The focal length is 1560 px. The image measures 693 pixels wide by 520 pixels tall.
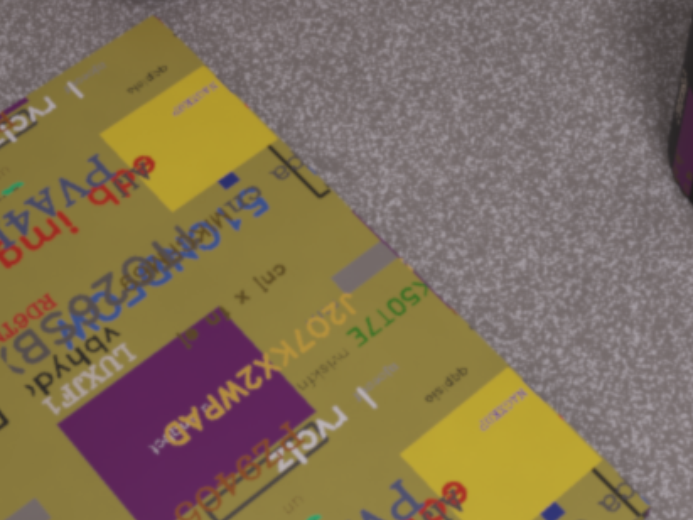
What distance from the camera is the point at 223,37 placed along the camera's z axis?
0.57 metres

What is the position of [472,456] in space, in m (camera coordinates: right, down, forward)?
(0.038, 0.059, 0.468)

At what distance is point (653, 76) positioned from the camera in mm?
548

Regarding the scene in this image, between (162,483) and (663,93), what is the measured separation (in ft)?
0.72

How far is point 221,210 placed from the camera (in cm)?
51.9

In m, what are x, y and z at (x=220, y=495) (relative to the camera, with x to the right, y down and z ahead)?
(-0.037, 0.070, 0.468)

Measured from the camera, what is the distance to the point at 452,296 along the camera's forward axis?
1.665 ft

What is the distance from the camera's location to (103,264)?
512mm

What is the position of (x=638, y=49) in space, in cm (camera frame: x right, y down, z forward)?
(10.4, -7.5, 55.4)

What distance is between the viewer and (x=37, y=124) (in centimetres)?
54.2

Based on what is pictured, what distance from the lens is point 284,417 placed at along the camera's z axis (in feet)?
1.57

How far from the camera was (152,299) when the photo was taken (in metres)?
0.50

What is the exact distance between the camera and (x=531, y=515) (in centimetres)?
45.7
